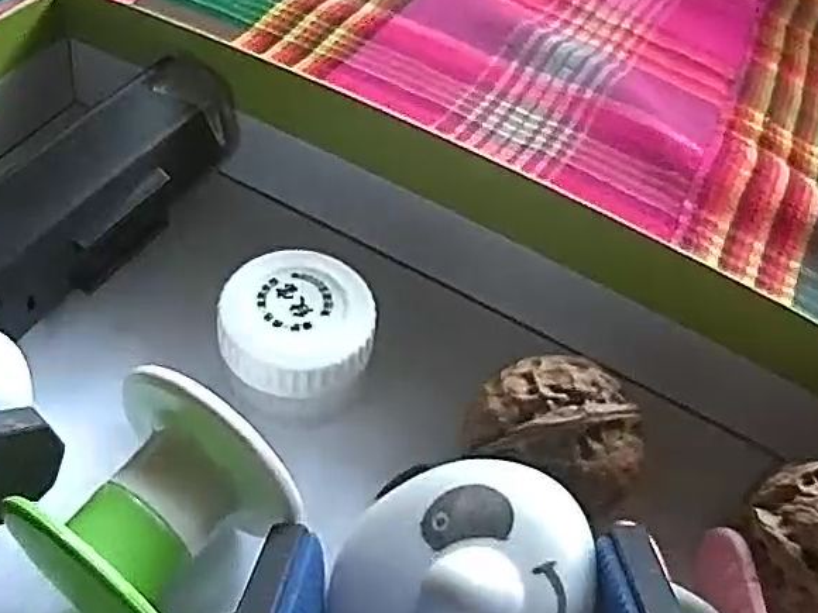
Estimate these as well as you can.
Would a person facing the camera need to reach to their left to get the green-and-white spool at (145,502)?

No

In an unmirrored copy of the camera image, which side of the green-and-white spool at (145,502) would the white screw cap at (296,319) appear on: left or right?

Right

